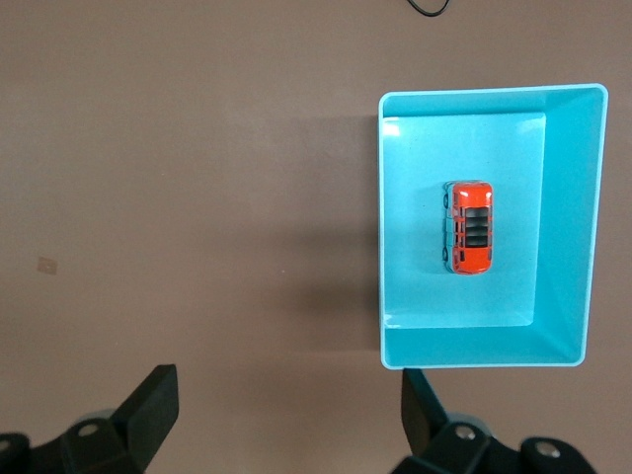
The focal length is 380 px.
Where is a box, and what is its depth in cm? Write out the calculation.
Pixel: (569, 227)
Edge pixels: (493, 89), (494, 365)
Span in the image = √((494 - 493)² + (365 - 89)²) = 276 px
Real span ≈ 31.8 cm
Distance from the camera = focal length · real span / span in the image = 380 · 31.8 / 276 = 43.8 cm
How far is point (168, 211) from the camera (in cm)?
53.8
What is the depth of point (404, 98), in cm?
41.6
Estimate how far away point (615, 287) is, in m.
0.530
